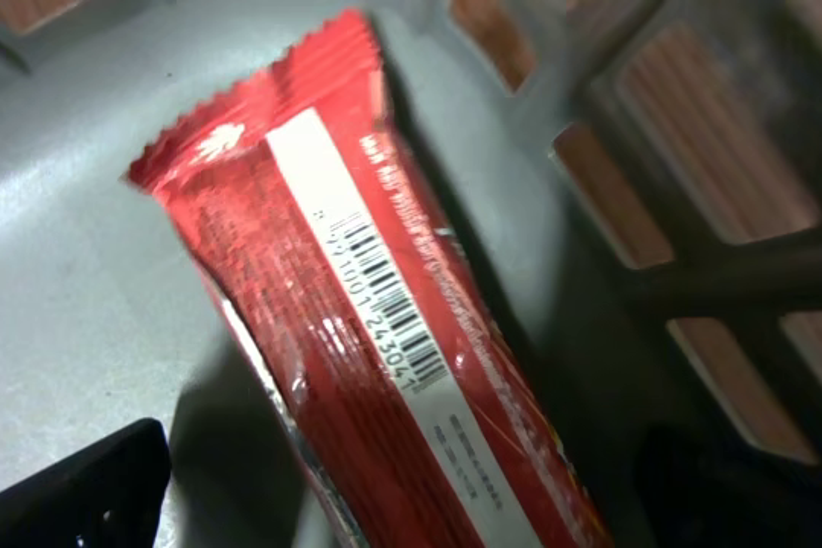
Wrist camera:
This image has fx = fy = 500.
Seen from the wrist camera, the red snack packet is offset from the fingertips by 19 millimeters to the left.
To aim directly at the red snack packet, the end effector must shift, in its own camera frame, up.
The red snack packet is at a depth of 83 millimeters.
